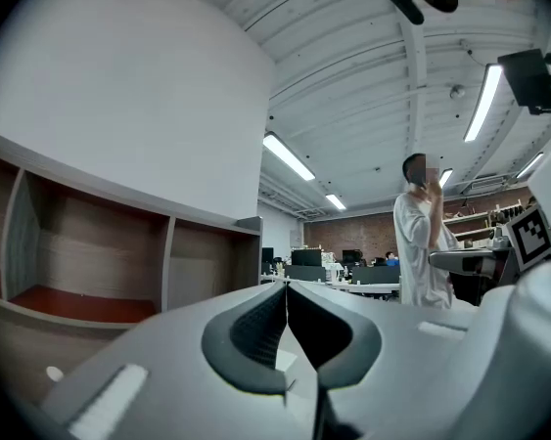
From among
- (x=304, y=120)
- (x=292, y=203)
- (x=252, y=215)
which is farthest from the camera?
(x=292, y=203)

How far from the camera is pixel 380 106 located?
124.2 centimetres

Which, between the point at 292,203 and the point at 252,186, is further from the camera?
the point at 292,203

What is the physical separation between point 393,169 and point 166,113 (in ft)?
12.25

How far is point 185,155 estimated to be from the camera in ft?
1.31

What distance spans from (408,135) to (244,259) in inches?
112.83

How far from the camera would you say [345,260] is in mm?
4243

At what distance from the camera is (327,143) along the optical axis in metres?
2.11

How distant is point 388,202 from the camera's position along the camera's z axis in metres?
4.05

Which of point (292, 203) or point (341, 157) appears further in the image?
point (292, 203)

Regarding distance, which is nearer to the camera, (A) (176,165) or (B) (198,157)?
(A) (176,165)

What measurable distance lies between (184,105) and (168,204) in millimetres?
362

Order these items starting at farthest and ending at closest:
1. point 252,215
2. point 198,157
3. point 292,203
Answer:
point 292,203, point 252,215, point 198,157

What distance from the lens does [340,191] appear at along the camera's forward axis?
381.9 centimetres

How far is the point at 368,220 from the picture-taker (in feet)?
14.74

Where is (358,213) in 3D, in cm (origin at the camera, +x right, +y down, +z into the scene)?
(285.7, -18.8, 460.9)

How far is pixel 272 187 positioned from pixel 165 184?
323.0cm

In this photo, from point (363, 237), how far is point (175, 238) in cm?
531.6

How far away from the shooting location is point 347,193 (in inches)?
153.13

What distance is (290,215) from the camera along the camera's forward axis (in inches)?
220.80

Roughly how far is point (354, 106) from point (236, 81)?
1593mm

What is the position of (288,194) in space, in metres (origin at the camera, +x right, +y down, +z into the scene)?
(0.341, -0.702, 3.913)

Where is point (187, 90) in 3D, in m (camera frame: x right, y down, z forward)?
(-0.339, -0.471, 0.386)
